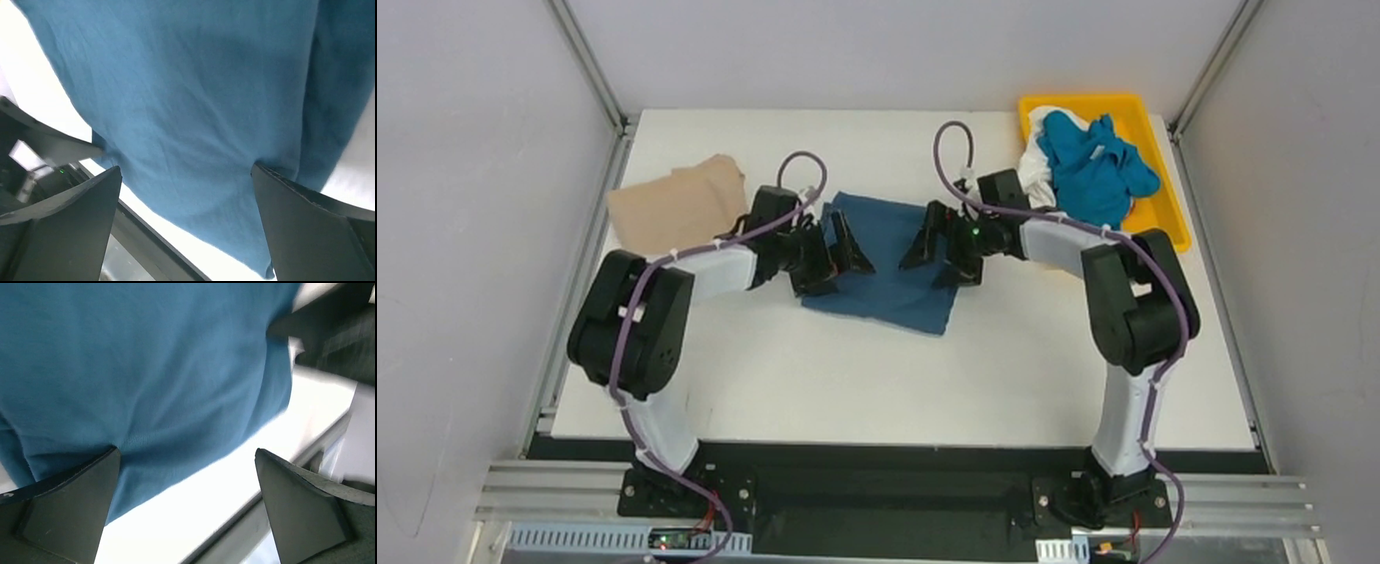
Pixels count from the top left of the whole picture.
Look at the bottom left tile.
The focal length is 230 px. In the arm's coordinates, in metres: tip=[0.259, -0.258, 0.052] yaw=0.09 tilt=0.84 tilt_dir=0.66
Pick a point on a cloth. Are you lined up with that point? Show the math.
Cloth: pixel (147, 371)
Where the gripper would land, going straight down: (163, 439)
Offset right in the picture ≈ -0.008 m
Offset up in the picture ≈ 0.050 m
Picture right, in the arm's axes = (cos(yaw), sin(yaw)) = (cos(0.09), sin(0.09)) = (0.996, 0.090)
Picture up, in the arm's axes = (-sin(yaw), cos(yaw)) = (-0.090, 0.996)
Move = offset right · picture right + offset up · picture up = -0.008 · (0.996, 0.090) + 0.050 · (-0.090, 0.996) = (-0.012, 0.049) m
New position = tip + move = (0.259, -0.258) + (-0.012, 0.049) = (0.247, -0.209) m
Distance to move = √((-0.012)² + 0.049²) = 0.050 m
Lined up (within 0.02 m)? 0.050 ≥ 0.02, so no
